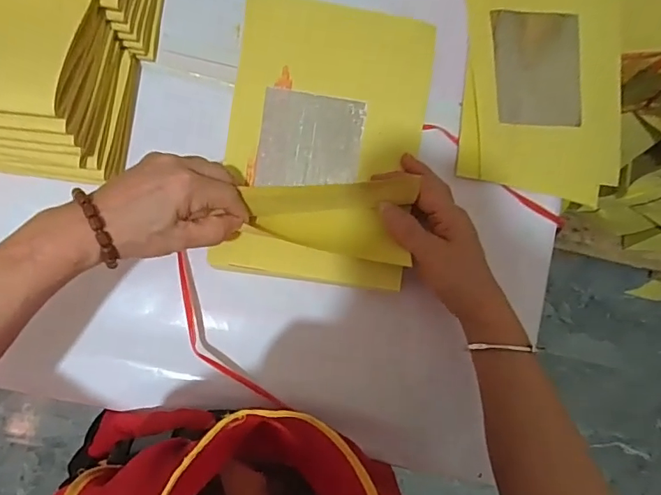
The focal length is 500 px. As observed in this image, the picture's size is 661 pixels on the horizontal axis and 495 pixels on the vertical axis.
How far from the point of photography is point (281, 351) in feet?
1.486

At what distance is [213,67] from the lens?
19.22 inches

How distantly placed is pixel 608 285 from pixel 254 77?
1.353m

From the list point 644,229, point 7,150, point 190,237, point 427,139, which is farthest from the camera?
point 644,229

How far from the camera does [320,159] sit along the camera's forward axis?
434mm

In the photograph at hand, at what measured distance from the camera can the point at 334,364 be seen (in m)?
0.463

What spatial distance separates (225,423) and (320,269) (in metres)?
0.212

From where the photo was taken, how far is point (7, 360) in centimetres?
38.7

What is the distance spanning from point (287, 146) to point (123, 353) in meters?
0.228

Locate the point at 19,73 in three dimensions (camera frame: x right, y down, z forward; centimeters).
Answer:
(-21.4, -11.8, 34.5)

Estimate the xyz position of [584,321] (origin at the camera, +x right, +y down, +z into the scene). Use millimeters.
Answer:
(724, 217, 1486)

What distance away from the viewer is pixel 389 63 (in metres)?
0.441

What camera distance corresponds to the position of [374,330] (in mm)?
463

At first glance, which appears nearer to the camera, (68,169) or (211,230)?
(211,230)

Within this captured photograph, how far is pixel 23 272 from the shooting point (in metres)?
0.285

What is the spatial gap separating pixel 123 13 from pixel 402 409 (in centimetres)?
40.9

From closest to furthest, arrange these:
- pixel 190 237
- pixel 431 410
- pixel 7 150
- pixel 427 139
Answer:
pixel 190 237
pixel 7 150
pixel 431 410
pixel 427 139

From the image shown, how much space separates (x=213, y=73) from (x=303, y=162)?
0.139 metres

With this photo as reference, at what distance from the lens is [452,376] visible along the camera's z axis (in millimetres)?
443

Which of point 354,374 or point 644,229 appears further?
point 644,229

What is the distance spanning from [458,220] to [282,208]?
0.139 m

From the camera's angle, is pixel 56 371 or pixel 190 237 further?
pixel 56 371

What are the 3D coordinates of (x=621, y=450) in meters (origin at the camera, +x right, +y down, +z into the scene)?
(0.813, 0.573, 1.424)
